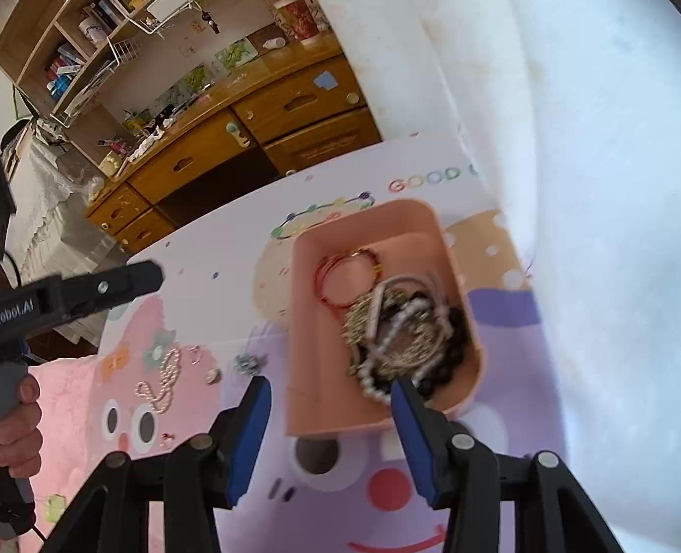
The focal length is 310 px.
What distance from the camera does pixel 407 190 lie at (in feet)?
1.042

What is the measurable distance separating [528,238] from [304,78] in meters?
0.647

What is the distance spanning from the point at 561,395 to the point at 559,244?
121mm

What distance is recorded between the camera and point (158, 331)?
371 mm

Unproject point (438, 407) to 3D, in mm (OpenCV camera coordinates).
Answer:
(68, 87, 184)

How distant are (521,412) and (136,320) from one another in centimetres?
52.2

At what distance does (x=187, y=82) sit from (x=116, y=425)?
4.349 ft

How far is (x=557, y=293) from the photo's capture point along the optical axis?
132 millimetres

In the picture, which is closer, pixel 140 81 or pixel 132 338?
pixel 132 338

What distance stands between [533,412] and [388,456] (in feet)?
0.360

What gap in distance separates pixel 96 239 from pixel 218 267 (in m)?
1.162

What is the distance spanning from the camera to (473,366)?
18.8cm

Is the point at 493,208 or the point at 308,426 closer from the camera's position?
the point at 308,426

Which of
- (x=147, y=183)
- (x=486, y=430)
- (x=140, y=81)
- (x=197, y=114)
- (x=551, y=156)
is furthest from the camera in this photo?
(x=140, y=81)

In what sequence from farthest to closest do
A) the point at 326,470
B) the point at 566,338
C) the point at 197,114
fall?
the point at 197,114, the point at 326,470, the point at 566,338

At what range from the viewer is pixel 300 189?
0.393m

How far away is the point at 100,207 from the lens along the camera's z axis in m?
0.894

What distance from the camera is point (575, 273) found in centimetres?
10.2

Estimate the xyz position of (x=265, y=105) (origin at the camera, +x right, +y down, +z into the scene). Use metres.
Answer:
(-0.188, -0.447, 0.679)

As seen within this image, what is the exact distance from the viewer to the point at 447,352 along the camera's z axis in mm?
197

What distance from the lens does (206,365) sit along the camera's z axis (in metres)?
0.300

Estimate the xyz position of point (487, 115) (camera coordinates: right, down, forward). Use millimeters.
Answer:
(112, -125, 188)
